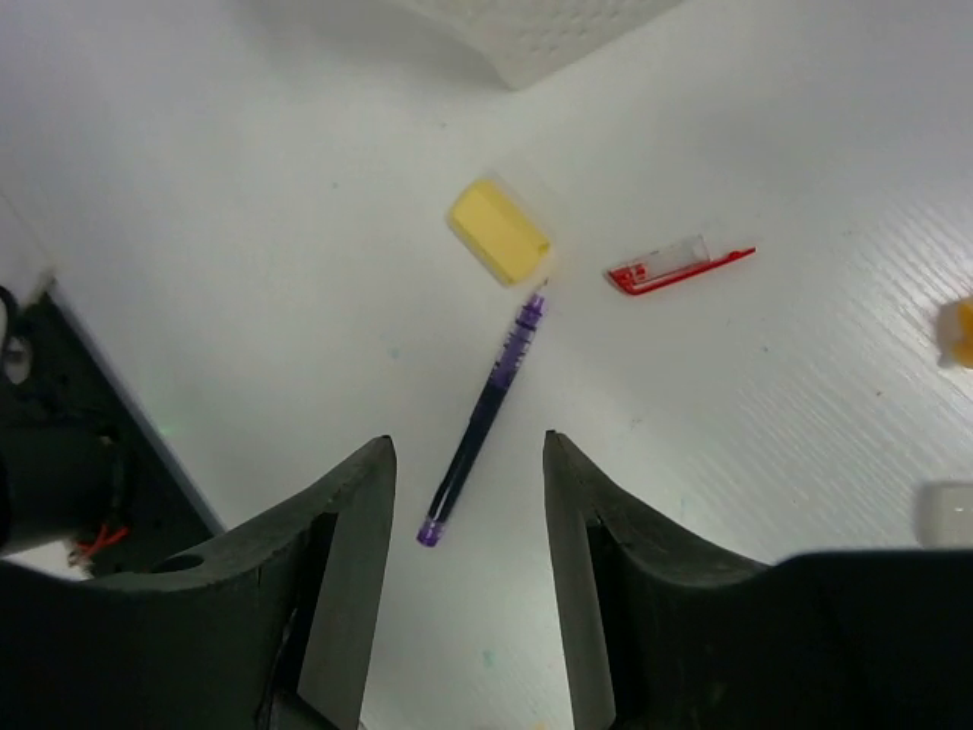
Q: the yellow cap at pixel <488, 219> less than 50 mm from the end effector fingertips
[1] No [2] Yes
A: [1] No
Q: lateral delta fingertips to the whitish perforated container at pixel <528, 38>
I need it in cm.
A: right: 1.9 cm
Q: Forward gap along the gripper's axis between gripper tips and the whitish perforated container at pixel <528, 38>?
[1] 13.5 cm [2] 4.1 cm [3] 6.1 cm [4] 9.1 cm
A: [1] 13.5 cm
